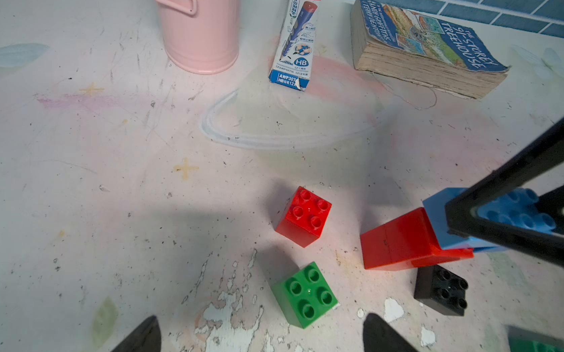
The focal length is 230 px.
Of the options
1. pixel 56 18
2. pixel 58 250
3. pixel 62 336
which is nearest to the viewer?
pixel 62 336

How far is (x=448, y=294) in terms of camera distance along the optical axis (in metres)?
0.203

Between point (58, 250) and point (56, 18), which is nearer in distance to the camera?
point (58, 250)

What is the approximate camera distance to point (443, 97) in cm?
36.1

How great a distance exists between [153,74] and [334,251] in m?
0.276

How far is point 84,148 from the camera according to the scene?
0.683 feet

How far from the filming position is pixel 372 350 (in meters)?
0.084

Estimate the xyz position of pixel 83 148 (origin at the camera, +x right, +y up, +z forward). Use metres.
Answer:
(-0.197, 0.025, 0.208)

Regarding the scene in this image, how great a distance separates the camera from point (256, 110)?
273 millimetres

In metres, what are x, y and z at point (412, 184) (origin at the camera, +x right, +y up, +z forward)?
(0.149, -0.011, 0.277)

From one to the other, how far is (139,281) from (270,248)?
0.113 meters

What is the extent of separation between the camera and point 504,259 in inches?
10.36

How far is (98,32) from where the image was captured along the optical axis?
0.897 feet

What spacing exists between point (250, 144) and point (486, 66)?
34.3 cm

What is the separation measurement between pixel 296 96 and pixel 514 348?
0.320 m

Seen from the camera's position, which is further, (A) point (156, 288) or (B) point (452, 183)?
(B) point (452, 183)

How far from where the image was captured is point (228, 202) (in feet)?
0.712

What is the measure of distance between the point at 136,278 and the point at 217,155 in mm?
128

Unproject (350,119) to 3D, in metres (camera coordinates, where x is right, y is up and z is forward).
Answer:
(0.085, 0.065, 0.301)

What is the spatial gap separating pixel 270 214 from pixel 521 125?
1.326 feet

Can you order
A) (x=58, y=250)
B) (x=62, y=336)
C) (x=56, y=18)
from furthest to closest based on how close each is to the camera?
(x=56, y=18) → (x=58, y=250) → (x=62, y=336)

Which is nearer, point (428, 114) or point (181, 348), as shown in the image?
point (181, 348)

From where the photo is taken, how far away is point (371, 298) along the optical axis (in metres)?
0.210
